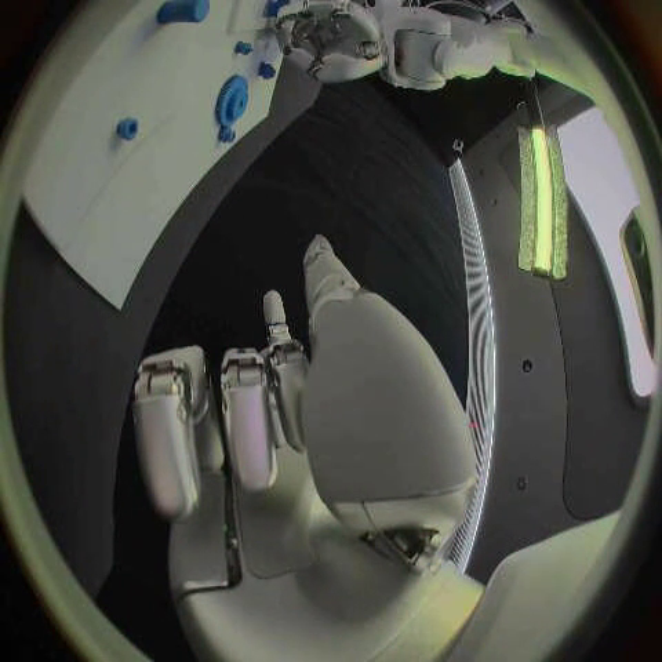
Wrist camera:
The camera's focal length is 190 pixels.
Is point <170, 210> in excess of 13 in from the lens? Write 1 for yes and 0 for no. 0
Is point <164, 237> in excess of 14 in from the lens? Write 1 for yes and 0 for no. 0
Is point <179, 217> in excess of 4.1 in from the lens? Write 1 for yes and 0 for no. 1
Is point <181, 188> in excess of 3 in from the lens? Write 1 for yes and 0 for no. 1
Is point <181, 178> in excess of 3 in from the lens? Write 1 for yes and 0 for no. 1
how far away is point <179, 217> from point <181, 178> About 0.057 m, straight-line.
